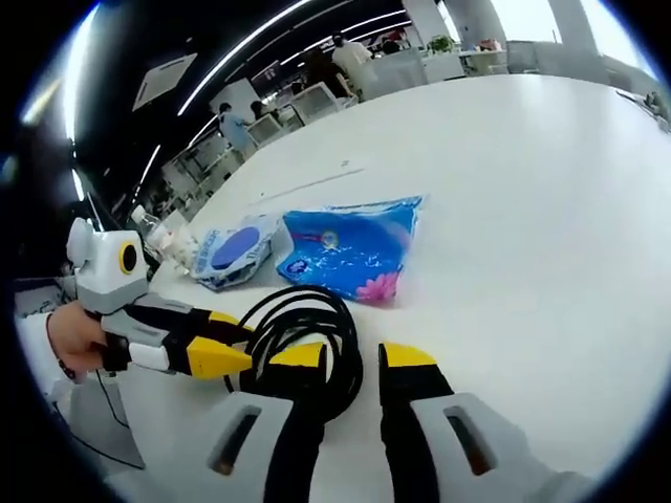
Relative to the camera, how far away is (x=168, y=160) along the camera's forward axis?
12.152 feet

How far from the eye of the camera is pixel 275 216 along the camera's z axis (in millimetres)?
288

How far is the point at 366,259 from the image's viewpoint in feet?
0.590

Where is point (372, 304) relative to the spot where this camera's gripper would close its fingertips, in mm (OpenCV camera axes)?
(7, -11, 28)

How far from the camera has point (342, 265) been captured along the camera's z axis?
0.188 m

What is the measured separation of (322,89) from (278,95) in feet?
4.239

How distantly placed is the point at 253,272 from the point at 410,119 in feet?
1.313

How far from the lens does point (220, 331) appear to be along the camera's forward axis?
162mm

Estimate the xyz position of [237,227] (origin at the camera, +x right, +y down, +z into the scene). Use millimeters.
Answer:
(-186, -26, 338)

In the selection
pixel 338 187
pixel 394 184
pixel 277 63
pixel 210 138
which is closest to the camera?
pixel 394 184

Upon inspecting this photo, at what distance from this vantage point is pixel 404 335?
5.09 inches

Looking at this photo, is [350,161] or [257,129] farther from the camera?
[257,129]

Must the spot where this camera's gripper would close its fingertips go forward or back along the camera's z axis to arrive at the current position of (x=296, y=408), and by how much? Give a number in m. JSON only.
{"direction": "back", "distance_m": 0.072}

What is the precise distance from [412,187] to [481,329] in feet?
0.551

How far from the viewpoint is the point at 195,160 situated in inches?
161.10

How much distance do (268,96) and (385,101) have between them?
316.8cm

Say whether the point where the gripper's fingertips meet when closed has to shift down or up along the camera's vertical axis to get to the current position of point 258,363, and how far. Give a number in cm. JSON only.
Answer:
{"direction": "down", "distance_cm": 4.3}

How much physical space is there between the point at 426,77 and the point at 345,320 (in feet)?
4.699

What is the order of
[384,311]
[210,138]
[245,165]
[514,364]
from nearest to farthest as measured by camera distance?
1. [514,364]
2. [384,311]
3. [245,165]
4. [210,138]

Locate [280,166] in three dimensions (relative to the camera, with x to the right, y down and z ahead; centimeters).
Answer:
(-18.0, -20.7, 54.5)

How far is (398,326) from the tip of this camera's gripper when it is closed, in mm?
23

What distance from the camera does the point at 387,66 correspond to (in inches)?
41.34

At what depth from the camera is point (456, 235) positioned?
0.532ft

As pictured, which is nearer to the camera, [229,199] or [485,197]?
[485,197]

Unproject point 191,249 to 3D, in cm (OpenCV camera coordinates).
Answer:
(-27.7, 1.1, 32.0)

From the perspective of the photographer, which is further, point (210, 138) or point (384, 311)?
point (210, 138)

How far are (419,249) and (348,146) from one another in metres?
0.320
